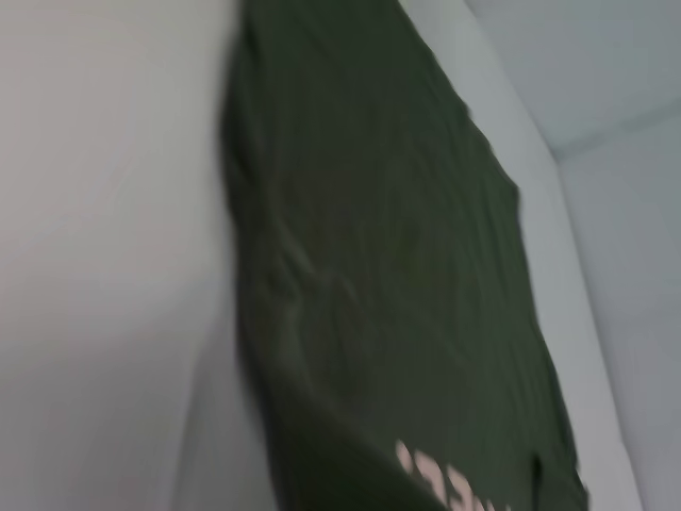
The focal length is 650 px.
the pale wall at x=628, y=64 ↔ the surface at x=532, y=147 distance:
20.0cm
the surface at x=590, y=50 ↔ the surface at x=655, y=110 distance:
19.5cm
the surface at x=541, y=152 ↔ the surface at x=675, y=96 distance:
24.1cm
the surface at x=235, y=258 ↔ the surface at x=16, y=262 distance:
10.5cm
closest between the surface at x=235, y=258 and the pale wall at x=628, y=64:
the surface at x=235, y=258
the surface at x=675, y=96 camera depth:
111.3cm
